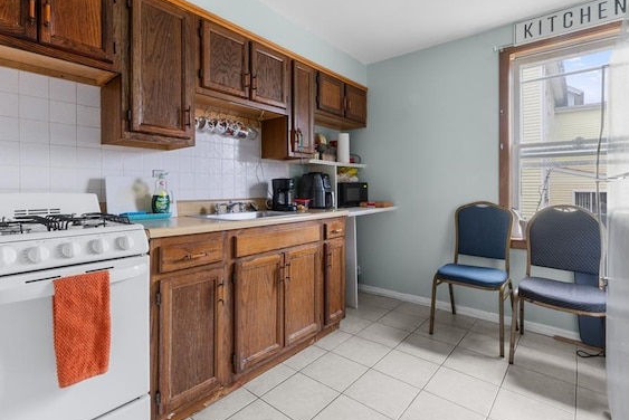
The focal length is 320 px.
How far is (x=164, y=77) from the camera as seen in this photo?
1.71 meters

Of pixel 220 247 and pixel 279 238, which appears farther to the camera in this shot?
pixel 279 238

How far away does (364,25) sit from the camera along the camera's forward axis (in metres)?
2.64

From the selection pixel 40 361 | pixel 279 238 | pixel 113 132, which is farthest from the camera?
pixel 279 238

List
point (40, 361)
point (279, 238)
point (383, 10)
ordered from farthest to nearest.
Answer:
point (383, 10), point (279, 238), point (40, 361)

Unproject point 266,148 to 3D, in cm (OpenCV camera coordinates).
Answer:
(-41, -53, 263)

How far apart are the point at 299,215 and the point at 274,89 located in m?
0.98

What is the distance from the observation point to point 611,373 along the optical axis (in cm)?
151

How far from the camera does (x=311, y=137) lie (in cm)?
271

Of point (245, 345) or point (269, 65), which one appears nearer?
point (245, 345)

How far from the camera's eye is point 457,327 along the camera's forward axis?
2.68m

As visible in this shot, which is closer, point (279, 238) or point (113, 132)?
point (113, 132)

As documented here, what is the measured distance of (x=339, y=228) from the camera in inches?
101

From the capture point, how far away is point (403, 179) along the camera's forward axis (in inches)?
128

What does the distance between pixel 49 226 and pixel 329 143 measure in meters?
2.60

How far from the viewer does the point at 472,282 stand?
7.59 feet

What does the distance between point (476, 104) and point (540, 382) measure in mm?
2134

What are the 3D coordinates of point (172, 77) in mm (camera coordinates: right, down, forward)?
(-807, -753, 1740)

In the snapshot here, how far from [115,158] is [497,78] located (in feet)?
9.76

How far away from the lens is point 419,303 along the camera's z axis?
10.5 feet

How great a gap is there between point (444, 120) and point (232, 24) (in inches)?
79.4

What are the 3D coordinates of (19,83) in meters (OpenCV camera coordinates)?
(-1.44, -0.62, 1.47)

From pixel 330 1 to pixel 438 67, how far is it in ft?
4.17
